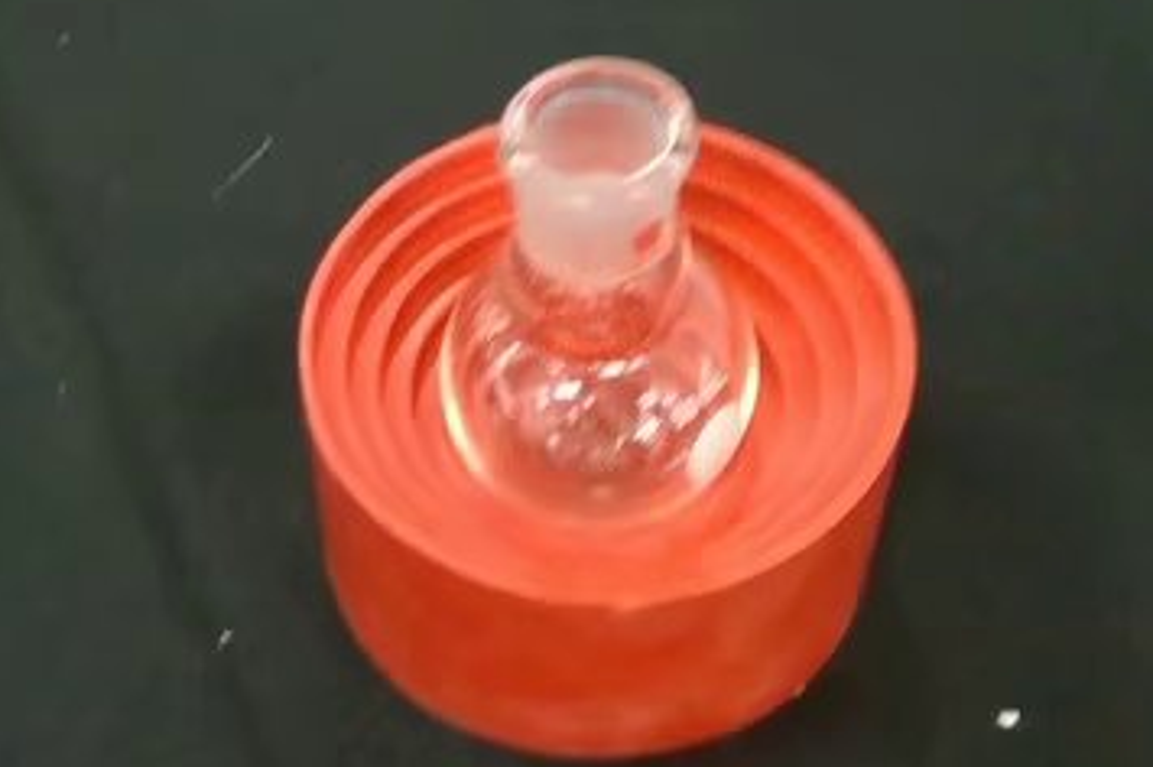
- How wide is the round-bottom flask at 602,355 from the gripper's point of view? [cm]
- ~3.7 centimetres
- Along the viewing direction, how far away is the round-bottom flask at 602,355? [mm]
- ~288 millimetres
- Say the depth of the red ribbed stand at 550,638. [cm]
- ~28.6 centimetres
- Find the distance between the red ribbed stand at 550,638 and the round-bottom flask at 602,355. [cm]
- ~4.2 centimetres
